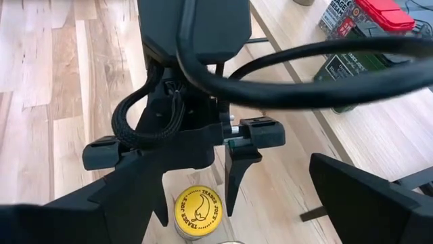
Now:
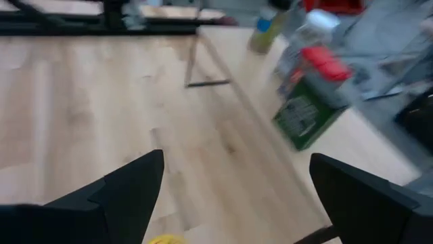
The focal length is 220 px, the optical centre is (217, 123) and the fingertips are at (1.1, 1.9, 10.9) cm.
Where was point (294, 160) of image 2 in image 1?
[332, 121]
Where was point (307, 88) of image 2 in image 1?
[358, 40]
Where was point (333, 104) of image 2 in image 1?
[389, 58]
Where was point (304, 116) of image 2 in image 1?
[351, 73]
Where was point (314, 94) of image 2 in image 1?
[367, 47]
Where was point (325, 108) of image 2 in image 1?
[376, 64]
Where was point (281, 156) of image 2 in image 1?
[318, 114]
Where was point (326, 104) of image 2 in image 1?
[380, 58]
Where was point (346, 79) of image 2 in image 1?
[408, 30]
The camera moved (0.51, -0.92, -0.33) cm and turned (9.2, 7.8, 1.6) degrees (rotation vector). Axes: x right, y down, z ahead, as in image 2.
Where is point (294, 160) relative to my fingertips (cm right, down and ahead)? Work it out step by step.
In image 1: (332, 121)
Lens distortion: small
Corrected for the turn = (332, 121) rotated by (-9.2, -7.8, -1.6) degrees = (297, 153)
Parallax in y = 153 - 160 = -7 px, too small to triangulate
Depth by eye ~ 27.3 cm
Right of the camera = (x - centre x) * depth / focal length = (294 - 217) * 27.3 / 220 = 9.6 cm
Down from the camera = (y - centre y) * depth / focal length = (160 - 123) * 27.3 / 220 = 4.6 cm
From the fingertips = (right, down, depth) - fingertips = (9.6, 4.6, 27.3) - (1.1, 1.9, 10.9) = (8.5, 2.7, 16.4) cm
If I closed now, would that point be between the fingertips? no
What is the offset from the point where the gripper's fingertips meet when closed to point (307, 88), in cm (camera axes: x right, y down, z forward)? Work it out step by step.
In image 1: (358, 40)
Lens distortion: small
Corrected for the turn = (358, 40) rotated by (-9.2, -7.8, -1.6) degrees = (312, 80)
Parallax in y = 80 - 88 = -8 px, too small to triangulate
Depth by eye ~ 24.6 cm
Right of the camera ~ 10.2 cm
Down from the camera ~ -4.0 cm
From the fingertips = (right, down, depth) - fingertips = (10.2, -4.0, 24.6) - (1.1, 1.9, 10.9) = (9.1, -5.9, 13.7) cm
If I closed now, would that point be between the fingertips? no
